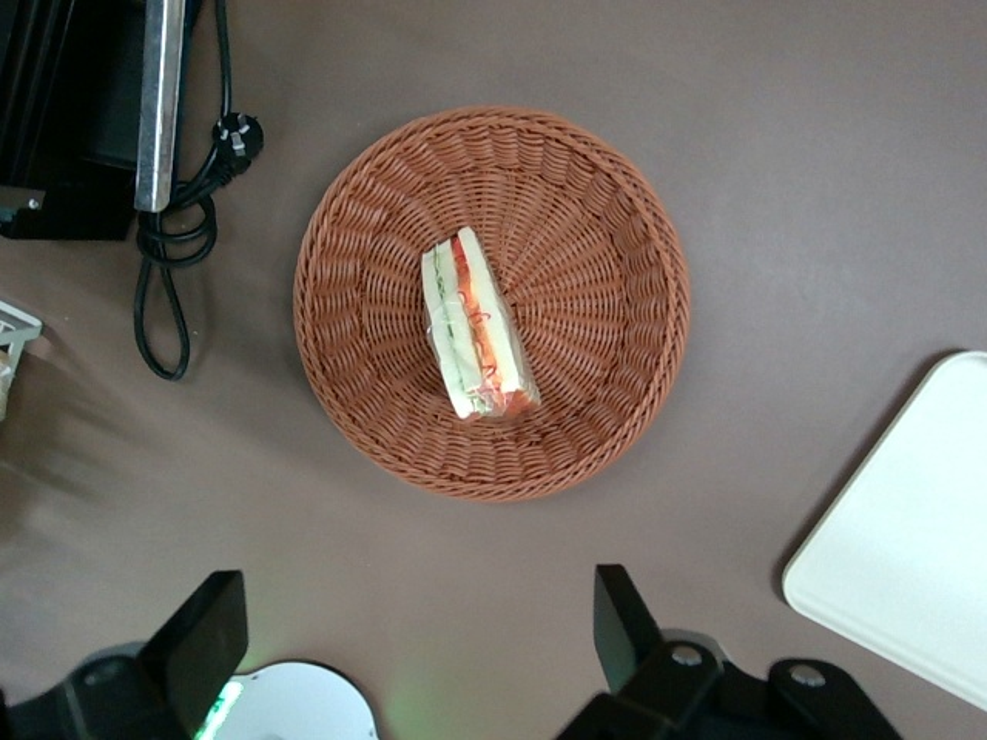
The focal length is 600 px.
need width of the basket at pixel (611, 255)
In meters, please. Approx. 0.290m
How far does the basket at pixel (611, 255) lie from the point of view of this shot (meters)? Approx. 0.465m
